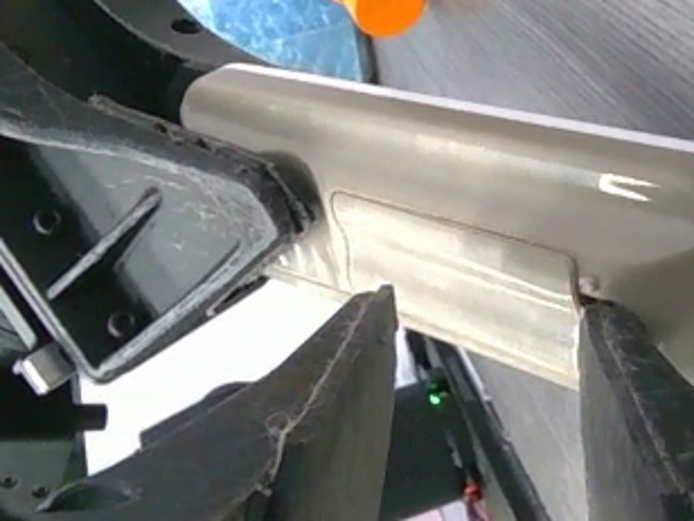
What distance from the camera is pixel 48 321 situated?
9.64 inches

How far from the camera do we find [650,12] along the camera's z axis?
158 mm

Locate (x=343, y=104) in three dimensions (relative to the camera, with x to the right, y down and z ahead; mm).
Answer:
(0, -29, 179)

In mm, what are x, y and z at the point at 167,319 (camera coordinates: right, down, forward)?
(-38, 13, 225)

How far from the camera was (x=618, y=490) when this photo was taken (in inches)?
3.77

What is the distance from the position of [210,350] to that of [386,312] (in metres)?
0.640

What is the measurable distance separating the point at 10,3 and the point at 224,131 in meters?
0.093

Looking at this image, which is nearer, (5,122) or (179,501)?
(179,501)

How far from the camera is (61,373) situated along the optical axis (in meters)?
0.249

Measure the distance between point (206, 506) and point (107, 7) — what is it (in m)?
0.210

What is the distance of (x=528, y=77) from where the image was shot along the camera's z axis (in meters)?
0.239

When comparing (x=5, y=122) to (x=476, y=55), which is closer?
(x=5, y=122)

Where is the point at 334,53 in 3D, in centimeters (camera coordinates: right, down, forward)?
(-0.5, -10.0, 47.1)

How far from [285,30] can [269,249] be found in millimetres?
291

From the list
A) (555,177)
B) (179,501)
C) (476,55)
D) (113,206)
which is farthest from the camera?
(476,55)

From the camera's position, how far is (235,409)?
0.102m

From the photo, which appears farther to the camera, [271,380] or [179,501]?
[271,380]

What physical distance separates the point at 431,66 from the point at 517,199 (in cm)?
20.9

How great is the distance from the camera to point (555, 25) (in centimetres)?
20.7

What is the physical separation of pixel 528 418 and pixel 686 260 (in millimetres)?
244

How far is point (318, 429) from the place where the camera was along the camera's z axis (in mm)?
94

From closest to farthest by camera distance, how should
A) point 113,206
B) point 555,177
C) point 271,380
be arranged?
point 271,380 → point 555,177 → point 113,206

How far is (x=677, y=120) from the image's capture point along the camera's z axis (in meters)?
0.160
